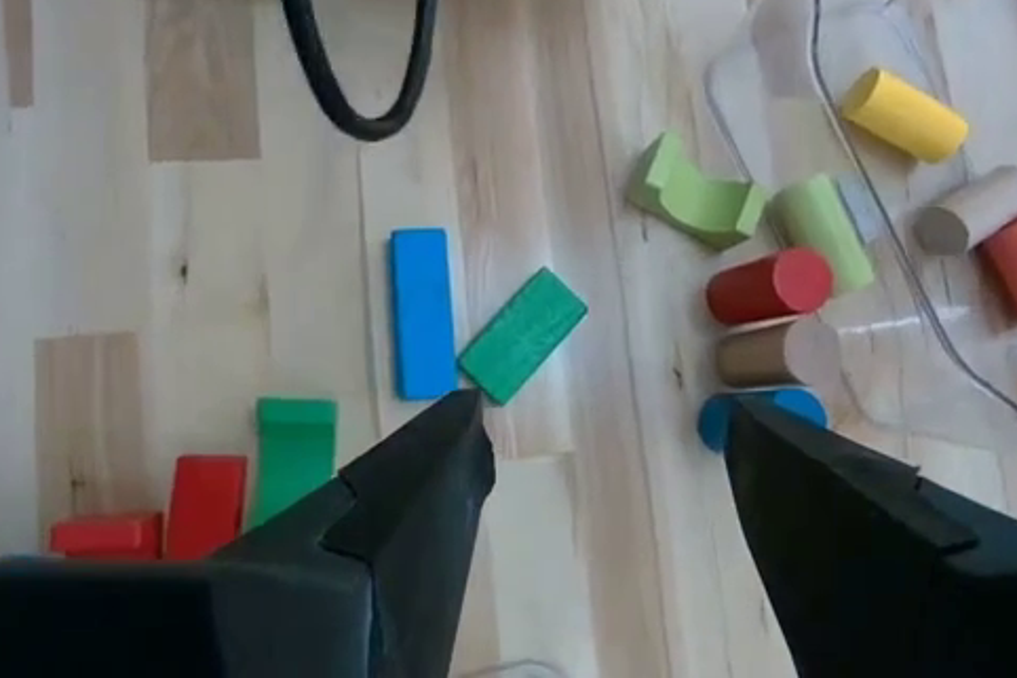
Is there more horizontal room between the tan cylinder @ x=783, y=353 and the right edge of the photo than between it and the left edge?
No

Scanning the image column by column from right to left, which do you reach first, the yellow cylinder @ x=902, y=115 or the block @ x=522, y=336?
The yellow cylinder

Which way, leftward or rightward in the camera's view, must the block @ x=522, y=336 be slid to knock into the tan cylinder @ x=783, y=353?
Rightward

To centre the yellow cylinder @ x=902, y=115 in a zoomed-in view, which direction should the view window pan, left or right?
Right

In OpenGL-style texture coordinates with v = 0 at the bottom of the image, which has the smaller v, the tan cylinder @ x=783, y=353 or the plain wood-coloured cylinder @ x=952, y=224?
The tan cylinder

In an upside-down mirrored copy of this picture, flipped only top to bottom, which half holds the plain wood-coloured cylinder @ x=952, y=224: right or left?
Right

